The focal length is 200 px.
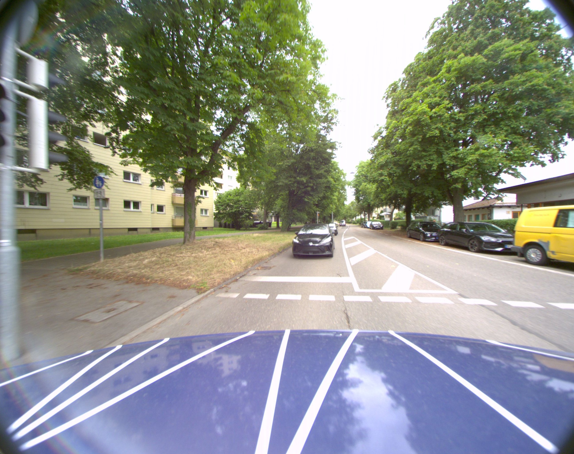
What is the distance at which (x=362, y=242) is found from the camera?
15.0m

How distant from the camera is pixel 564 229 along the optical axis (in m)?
7.13

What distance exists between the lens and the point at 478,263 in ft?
25.1

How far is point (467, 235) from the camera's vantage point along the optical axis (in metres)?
10.1

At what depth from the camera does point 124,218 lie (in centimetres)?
1820

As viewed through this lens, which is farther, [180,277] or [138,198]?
[138,198]

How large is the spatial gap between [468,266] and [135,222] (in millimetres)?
23994

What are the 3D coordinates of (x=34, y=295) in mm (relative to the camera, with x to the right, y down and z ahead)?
(-5799, 1508, 4612)

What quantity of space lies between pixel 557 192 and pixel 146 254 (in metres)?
25.2

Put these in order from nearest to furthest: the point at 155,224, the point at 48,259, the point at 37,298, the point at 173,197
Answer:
the point at 37,298 → the point at 48,259 → the point at 155,224 → the point at 173,197

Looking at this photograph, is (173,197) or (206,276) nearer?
(206,276)

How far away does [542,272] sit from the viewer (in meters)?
6.18

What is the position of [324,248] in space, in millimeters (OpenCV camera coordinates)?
(1619, 849, 8842)

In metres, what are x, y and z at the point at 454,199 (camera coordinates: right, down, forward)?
(13.11, -2.35, 15.86)

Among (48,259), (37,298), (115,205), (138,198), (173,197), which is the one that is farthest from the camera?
(173,197)

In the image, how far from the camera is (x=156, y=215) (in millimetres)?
22154

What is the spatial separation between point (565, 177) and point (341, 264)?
16.2 metres

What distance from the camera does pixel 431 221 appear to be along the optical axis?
32.1 meters

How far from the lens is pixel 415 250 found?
434 inches

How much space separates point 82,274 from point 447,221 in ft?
131

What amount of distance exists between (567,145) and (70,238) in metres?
36.7

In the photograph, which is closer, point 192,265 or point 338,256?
point 192,265

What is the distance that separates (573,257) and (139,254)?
49.6 ft
